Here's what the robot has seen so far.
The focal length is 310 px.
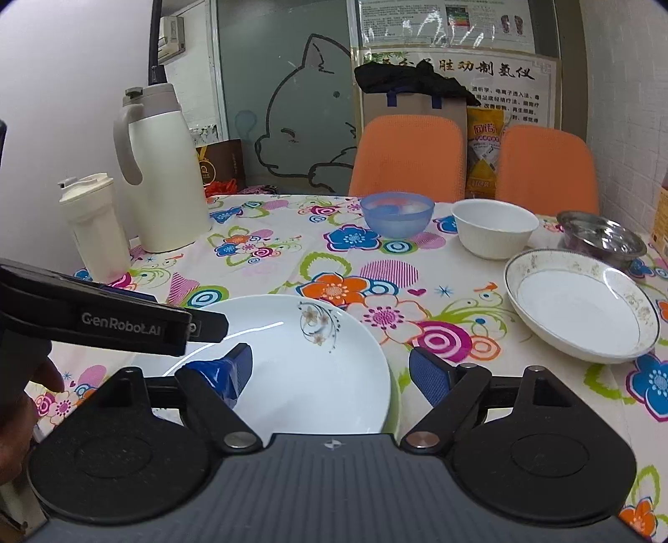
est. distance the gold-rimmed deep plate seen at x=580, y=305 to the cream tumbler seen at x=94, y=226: 56 cm
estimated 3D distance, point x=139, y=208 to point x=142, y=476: 44 cm
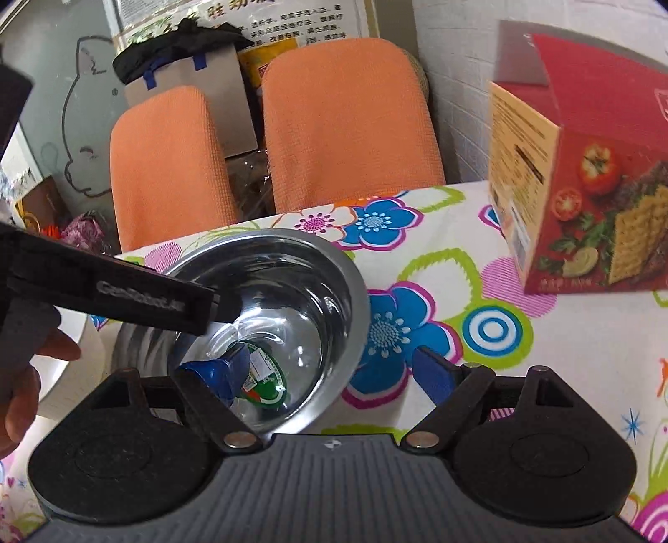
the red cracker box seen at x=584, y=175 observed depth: 11 cm
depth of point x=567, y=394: 6 cm
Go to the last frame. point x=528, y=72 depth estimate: 16 cm
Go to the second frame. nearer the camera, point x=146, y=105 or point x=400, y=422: point x=400, y=422
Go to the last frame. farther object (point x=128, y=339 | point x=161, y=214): point x=161, y=214
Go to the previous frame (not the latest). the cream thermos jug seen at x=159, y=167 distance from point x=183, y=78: 174 cm
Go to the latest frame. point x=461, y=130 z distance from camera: 72 cm
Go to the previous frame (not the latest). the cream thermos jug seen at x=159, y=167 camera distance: 36 cm
